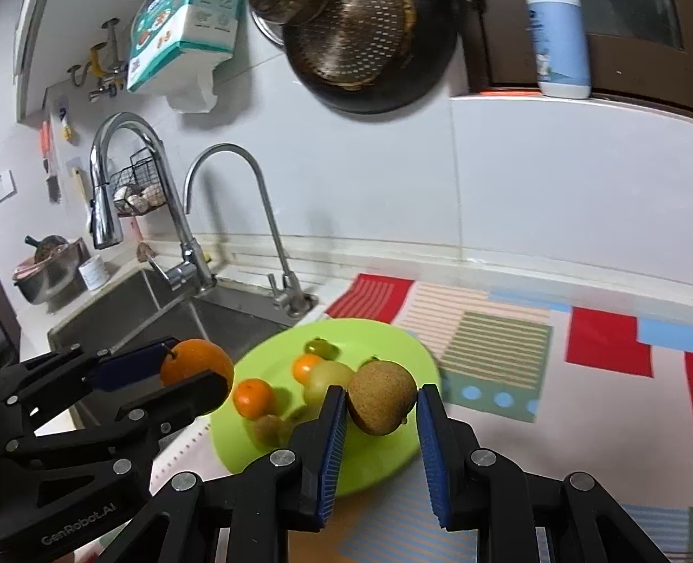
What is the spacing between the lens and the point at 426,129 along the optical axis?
352 millimetres

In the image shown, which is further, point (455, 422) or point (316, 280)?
point (316, 280)

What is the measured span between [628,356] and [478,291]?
0.662ft

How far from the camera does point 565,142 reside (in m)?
0.267

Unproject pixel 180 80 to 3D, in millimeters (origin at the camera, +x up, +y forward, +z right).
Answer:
(326, 421, -276)

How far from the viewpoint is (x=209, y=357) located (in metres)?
0.156

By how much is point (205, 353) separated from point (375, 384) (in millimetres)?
93

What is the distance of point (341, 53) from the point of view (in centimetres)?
31.0

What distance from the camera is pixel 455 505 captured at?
6.0cm

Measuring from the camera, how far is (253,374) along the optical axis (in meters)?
0.341

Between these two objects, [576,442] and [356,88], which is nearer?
[576,442]

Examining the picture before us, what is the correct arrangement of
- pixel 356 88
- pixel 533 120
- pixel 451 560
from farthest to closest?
pixel 356 88
pixel 533 120
pixel 451 560

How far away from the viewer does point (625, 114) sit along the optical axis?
8.32 inches

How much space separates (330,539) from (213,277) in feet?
1.865

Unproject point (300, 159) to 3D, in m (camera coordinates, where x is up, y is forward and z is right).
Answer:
(0.184, 0.477, -0.072)

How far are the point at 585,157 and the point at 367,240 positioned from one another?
0.315 meters

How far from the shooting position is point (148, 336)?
1.790 feet

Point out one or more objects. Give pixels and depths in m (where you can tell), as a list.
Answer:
- round brown rough-skinned fruit (382, 401): 0.109 m
- striped patchwork mat (621, 366): 0.243 m
- plate (393, 452): 0.224 m
- pale green fruit (328, 379)
